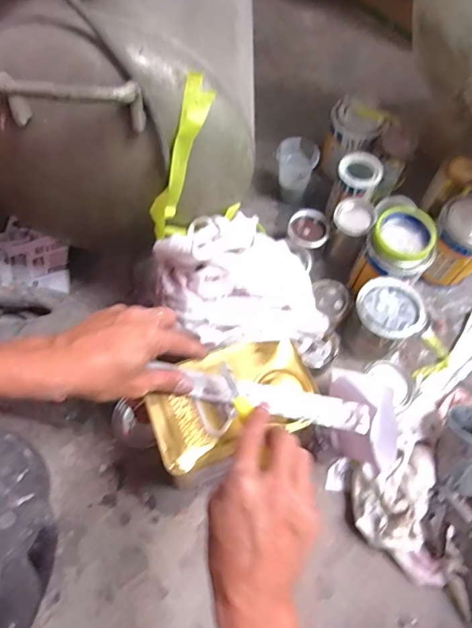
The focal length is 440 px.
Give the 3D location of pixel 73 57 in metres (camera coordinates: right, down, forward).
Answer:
(-0.142, -0.224, 0.386)

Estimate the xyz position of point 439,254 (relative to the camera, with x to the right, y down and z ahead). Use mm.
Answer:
(350, -102, 760)

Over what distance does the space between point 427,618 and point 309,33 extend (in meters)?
1.322

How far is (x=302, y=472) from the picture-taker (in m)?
0.351

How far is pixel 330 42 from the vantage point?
3.808 ft

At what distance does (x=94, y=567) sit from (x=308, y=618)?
0.969 feet

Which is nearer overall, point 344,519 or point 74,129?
point 74,129

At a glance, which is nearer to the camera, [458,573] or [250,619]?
[250,619]

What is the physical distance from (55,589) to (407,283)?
66.4cm

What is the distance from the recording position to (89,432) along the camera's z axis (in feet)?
2.241

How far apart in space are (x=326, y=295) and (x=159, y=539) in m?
0.443

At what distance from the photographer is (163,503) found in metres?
0.634

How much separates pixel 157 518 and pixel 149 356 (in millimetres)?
351

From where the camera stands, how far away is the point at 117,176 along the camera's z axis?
1.614 ft

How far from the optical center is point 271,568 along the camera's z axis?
1.018 feet

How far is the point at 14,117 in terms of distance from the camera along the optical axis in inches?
16.05

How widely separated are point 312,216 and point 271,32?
2.355ft

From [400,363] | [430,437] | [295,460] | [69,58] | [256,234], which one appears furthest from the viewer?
[400,363]

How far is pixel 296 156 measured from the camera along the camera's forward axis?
2.761 feet

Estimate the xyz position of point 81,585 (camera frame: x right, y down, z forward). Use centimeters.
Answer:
(-20.6, 36.3, 59.3)

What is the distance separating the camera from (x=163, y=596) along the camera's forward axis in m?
0.591

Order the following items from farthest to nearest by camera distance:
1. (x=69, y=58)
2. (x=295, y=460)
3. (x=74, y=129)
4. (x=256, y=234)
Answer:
1. (x=256, y=234)
2. (x=74, y=129)
3. (x=69, y=58)
4. (x=295, y=460)

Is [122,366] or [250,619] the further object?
[122,366]
